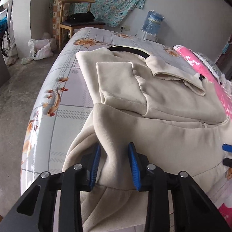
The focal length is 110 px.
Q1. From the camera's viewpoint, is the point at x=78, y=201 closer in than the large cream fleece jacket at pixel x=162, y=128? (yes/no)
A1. yes

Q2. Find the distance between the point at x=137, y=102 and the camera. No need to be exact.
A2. approximately 15 cm

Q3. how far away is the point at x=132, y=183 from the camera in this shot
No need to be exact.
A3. approximately 10 cm

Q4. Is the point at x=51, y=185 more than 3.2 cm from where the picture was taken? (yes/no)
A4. yes

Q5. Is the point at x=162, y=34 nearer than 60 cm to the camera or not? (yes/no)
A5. no

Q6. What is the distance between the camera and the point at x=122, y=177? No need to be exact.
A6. approximately 10 cm

